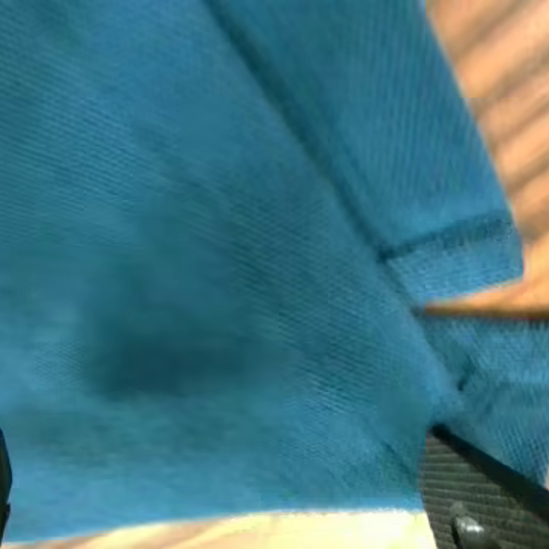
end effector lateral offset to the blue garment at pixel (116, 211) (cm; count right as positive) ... -1.8
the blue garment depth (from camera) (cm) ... 8.3
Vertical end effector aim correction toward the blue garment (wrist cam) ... up
